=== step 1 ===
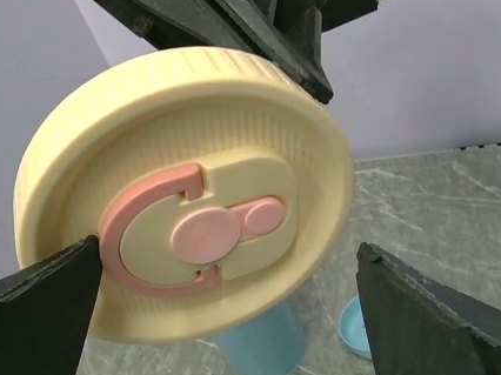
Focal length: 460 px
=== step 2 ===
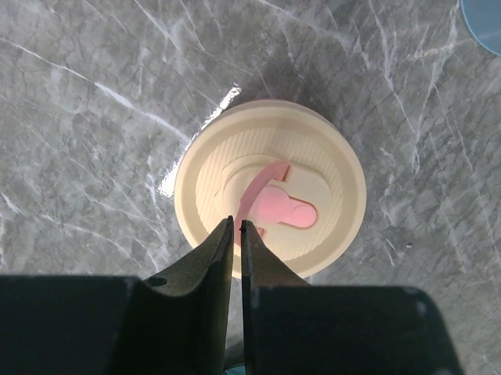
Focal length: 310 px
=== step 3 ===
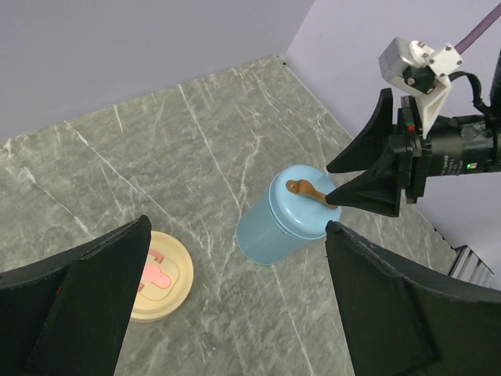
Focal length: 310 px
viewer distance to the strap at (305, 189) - 16.2 in
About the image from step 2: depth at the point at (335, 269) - 10.9 in
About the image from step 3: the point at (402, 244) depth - 27.3 in
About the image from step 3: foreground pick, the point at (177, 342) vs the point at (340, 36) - The point at (177, 342)
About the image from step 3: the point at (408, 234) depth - 28.2 in
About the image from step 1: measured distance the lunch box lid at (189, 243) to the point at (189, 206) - 0.5 in
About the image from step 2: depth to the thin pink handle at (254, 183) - 6.9 in
